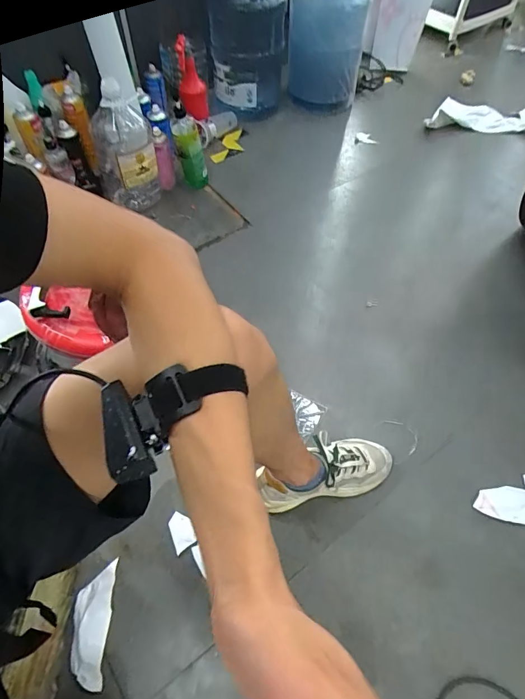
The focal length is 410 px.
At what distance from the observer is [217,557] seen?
0.235 metres

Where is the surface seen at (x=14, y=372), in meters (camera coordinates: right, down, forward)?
(-0.554, 0.052, 0.917)

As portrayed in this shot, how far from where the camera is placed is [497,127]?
1.566 meters

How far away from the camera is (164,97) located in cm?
136.7

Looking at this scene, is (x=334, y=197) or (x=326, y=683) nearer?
(x=326, y=683)

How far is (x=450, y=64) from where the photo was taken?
1.893 meters

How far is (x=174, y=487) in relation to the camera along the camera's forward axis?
80.2cm

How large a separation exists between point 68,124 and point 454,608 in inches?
57.94

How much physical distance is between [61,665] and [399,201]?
4.352ft

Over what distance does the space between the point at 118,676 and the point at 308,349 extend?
2.319ft

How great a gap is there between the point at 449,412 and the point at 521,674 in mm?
444

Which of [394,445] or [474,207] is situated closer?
[394,445]

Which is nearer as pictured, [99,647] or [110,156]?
[99,647]

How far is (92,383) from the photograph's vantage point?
38.2 cm

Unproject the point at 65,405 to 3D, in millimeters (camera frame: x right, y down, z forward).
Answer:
(-189, 53, 394)

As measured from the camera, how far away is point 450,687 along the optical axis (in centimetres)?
64.2

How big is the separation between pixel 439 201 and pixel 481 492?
86.8 cm

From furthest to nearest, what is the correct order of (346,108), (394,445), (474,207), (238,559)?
(346,108) → (474,207) → (394,445) → (238,559)

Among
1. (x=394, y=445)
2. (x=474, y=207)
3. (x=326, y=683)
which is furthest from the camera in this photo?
(x=474, y=207)

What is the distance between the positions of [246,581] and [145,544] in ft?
2.014

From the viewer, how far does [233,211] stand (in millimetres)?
1252

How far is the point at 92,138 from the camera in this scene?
1.166 metres

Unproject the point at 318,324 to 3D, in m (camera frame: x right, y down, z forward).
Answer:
(0.140, -0.063, 1.031)
